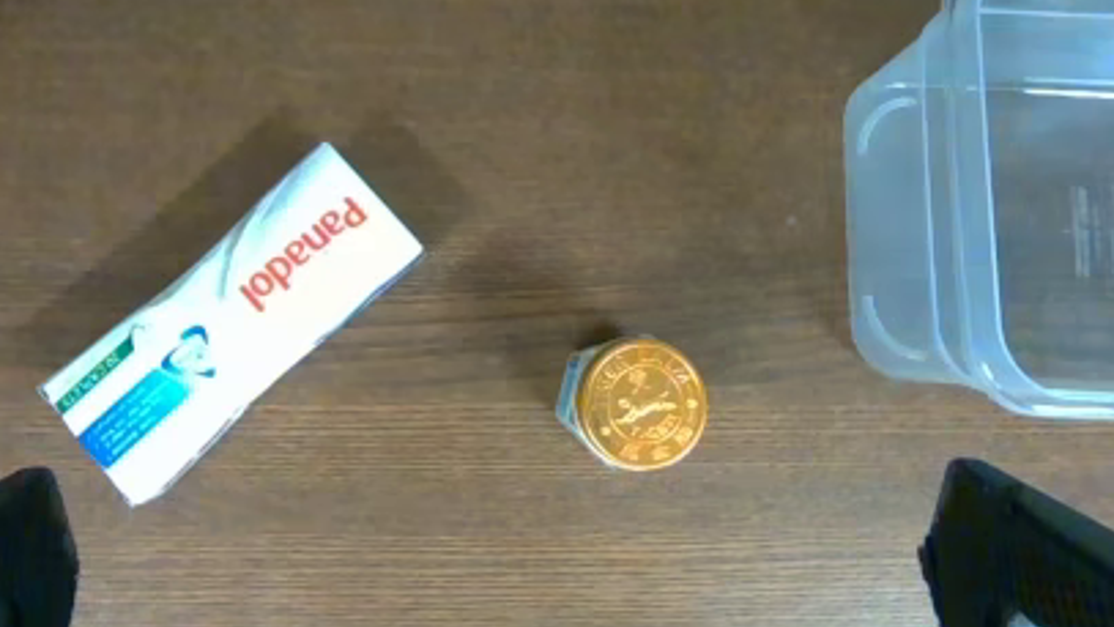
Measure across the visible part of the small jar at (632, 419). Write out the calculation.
Physical span ~ 3.9 cm
Opposite edges: (632, 338), (632, 469)
Span in pixels = 469 - 338 = 131 px
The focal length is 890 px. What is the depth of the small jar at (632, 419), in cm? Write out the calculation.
Distance = focal length * physical span / span in pixels = 890 * 3.9 / 131 = 26.5 cm
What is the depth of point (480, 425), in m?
0.315
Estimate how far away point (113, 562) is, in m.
0.299
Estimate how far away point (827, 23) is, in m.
0.353
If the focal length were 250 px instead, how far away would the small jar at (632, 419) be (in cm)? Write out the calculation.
Distance = focal length * physical span / span in pixels = 250 * 3.9 / 131 = 7.4 cm
